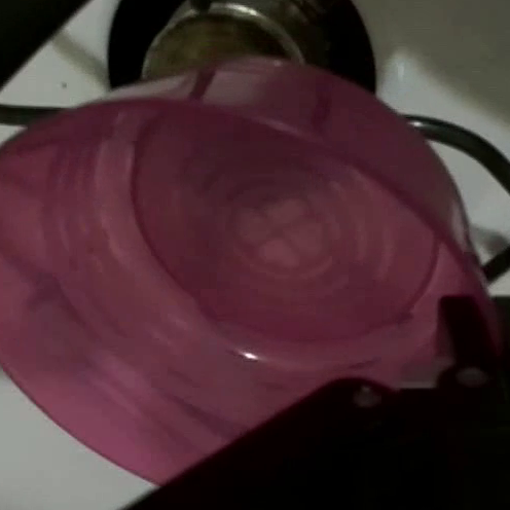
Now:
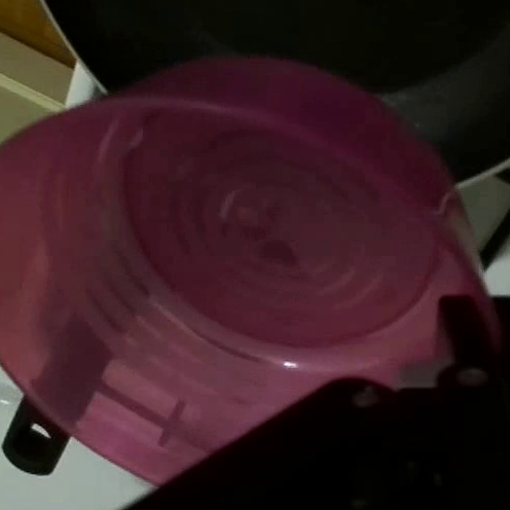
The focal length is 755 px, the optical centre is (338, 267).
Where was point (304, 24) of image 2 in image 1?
out of view
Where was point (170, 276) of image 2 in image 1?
moved
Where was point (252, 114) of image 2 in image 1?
moved
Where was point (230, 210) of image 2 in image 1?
moved
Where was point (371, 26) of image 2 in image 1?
out of view
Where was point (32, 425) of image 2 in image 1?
out of view
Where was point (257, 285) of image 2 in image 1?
moved
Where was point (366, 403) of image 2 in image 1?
on the gripper
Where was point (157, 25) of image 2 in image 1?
out of view
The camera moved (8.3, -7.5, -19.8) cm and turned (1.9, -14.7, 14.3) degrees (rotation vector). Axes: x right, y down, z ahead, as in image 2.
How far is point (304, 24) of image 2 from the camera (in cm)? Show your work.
In image 1: out of view, so can't triangulate
Depth by eye ≈ 34.1 cm
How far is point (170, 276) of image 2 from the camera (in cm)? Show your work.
In image 1: it moved, so can't triangulate
Depth by eye ≈ 20.7 cm
